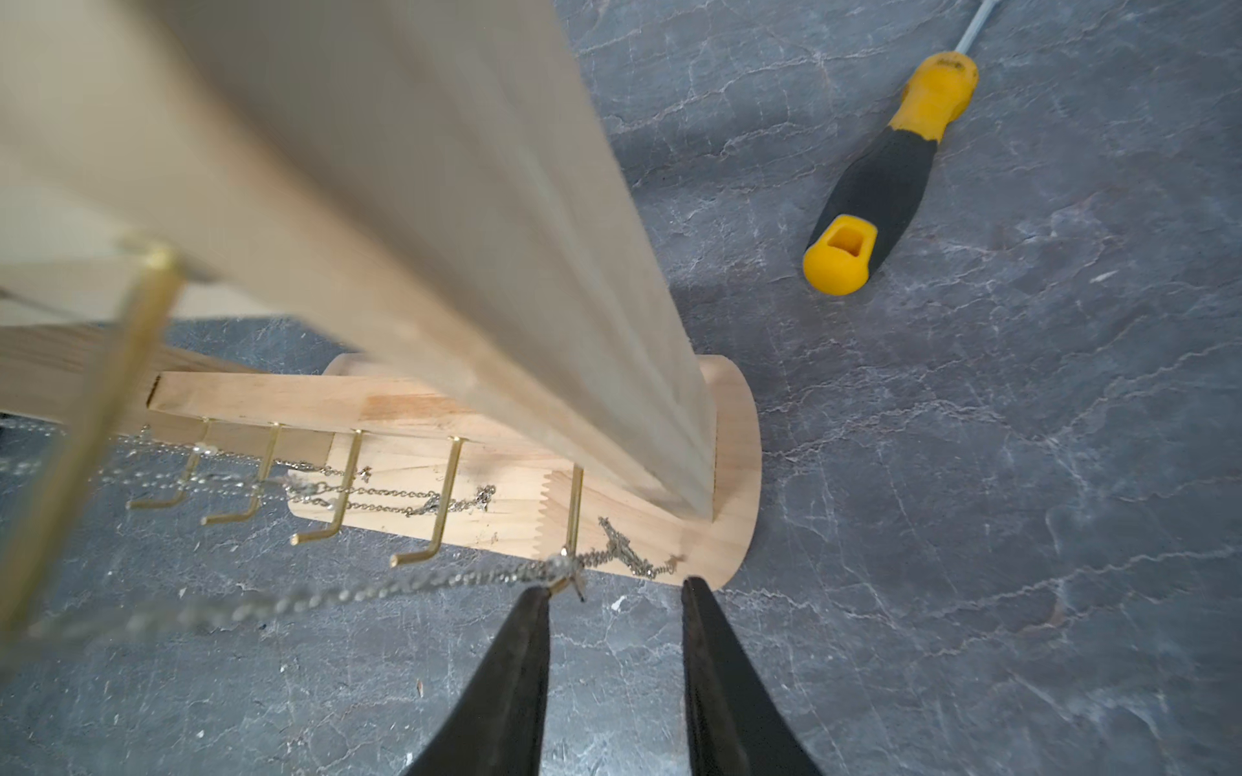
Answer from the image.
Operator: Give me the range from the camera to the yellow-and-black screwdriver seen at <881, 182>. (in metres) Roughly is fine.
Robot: 0.17
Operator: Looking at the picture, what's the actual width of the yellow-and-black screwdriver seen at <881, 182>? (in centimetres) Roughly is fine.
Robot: 3
